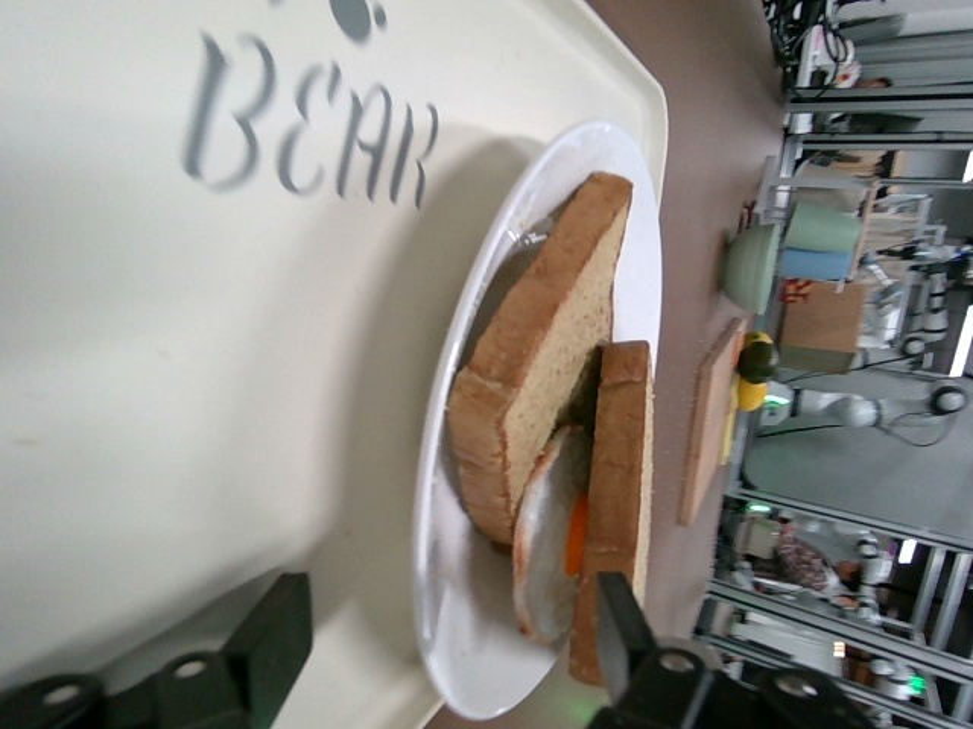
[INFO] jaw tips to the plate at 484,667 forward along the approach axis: 5 cm
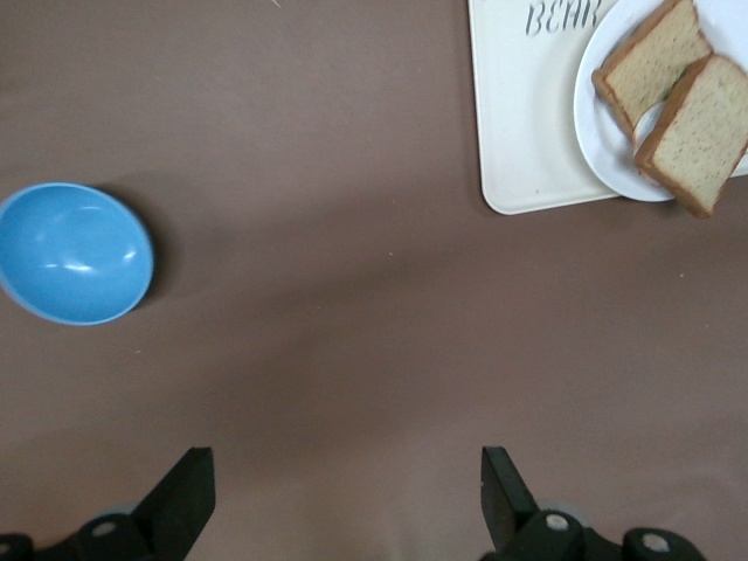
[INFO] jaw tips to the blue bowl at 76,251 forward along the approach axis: 30 cm
